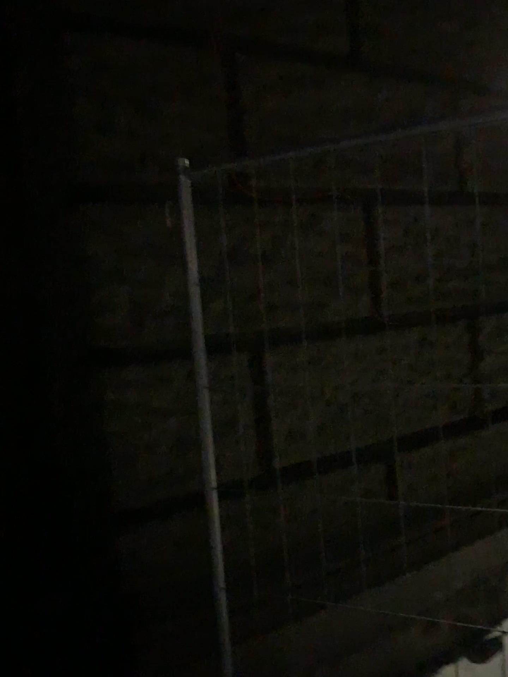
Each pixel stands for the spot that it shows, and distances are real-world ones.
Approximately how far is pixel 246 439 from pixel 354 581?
2.47ft

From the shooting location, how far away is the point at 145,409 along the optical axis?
179cm

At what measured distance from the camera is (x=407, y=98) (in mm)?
2383

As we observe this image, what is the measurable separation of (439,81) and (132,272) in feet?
5.51

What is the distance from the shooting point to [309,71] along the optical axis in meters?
2.11

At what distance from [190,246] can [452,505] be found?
1.77 meters

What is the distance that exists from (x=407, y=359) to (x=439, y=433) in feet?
1.35

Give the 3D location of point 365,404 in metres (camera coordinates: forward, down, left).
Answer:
(2.25, 0.29, -0.45)

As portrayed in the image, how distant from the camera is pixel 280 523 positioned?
81.1 inches

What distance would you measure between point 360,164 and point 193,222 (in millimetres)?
774

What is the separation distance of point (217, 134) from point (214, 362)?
772 mm

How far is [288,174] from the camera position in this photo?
2068mm

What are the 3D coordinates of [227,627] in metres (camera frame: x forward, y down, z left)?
(1.94, 1.02, 0.09)

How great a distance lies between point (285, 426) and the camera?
206 centimetres

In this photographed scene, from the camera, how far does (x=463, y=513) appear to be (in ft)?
8.40

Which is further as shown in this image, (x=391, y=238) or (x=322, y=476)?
(x=391, y=238)

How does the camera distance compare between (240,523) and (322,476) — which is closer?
(240,523)

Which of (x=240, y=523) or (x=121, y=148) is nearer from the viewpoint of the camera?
(x=121, y=148)

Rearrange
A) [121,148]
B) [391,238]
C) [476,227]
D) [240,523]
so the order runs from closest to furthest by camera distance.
[121,148] → [240,523] → [391,238] → [476,227]

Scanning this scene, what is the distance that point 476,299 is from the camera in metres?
2.64

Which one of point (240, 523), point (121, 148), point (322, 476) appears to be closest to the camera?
point (121, 148)

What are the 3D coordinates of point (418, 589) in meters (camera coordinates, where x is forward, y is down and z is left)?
(2.34, 1.07, -0.69)

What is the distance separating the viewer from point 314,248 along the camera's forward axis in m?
2.11
